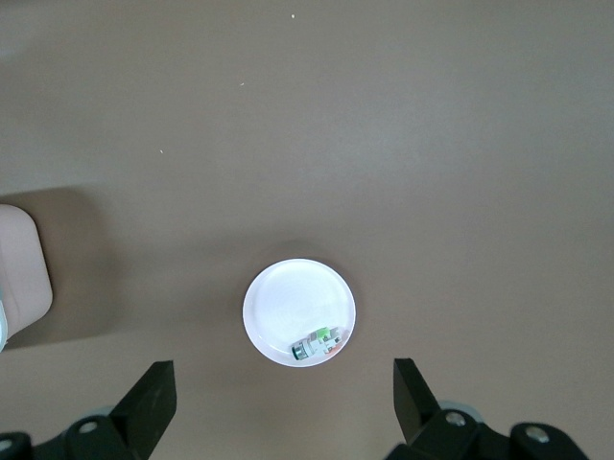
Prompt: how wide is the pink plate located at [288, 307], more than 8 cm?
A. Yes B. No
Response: A

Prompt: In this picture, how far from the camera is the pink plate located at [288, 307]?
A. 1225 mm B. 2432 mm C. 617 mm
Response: C

